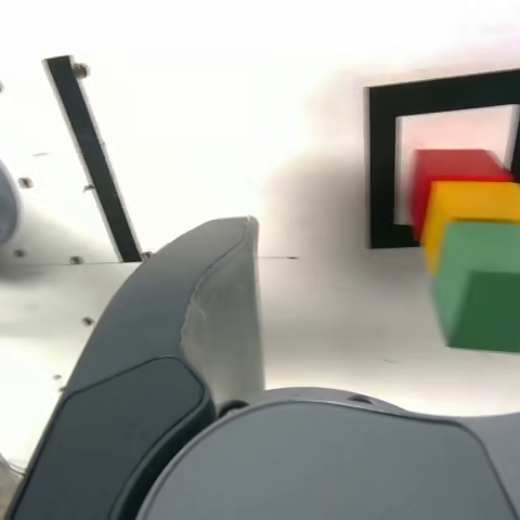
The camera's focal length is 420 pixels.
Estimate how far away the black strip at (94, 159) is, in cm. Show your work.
Physical size ~ 14.8 cm
Endpoints: (56, 58), (133, 261)
Size in pixels = sqrt((133 - 56)**2 + (261 - 58)**2) = 217 px
Depth = focal length * physical size / size in pixels = 420 * 14.8 / 217 = 28.6 cm
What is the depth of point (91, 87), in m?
0.262
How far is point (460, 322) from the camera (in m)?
0.164
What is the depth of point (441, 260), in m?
0.186
